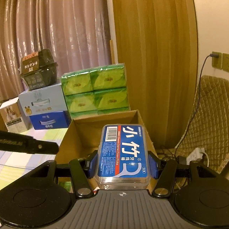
Prompt: Report the depth value at the spot at 12,119. (in cm) Reply in plain English.
Response: From the look of it, the spot at 12,119 is 56.8 cm from the camera.

Prompt: is the spot at 218,113 further away than 30 cm from cam
Return a boolean.
Response: True

Prompt: How far off is the floss pick box at 122,151 from whoever took this picture? (in cm) Reply in plain English.
Response: In camera coordinates, the floss pick box at 122,151 has a depth of 11.6 cm.

Prompt: Is the spot at 204,207 less than 7 cm out from the lens? Return a boolean.
Response: True

